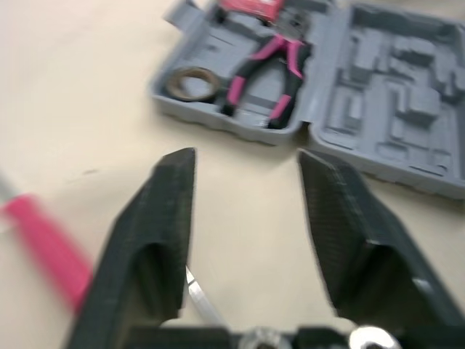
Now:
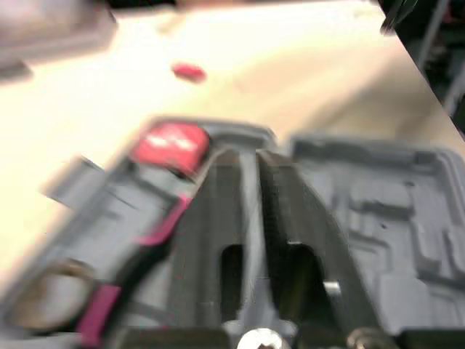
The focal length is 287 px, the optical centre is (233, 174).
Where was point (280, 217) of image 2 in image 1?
on the gripper
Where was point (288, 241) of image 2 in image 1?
on the gripper
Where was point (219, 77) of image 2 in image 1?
out of view
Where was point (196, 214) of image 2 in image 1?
on the gripper
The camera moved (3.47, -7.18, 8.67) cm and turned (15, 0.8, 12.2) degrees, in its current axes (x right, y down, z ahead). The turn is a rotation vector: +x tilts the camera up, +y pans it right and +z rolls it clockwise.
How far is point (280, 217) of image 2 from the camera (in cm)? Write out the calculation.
In image 1: it moves with the camera, so can't triangulate
Estimated depth ≈ 6.4 cm
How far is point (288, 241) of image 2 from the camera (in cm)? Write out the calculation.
In image 1: it moves with the camera, so can't triangulate
Estimated depth ≈ 6.0 cm
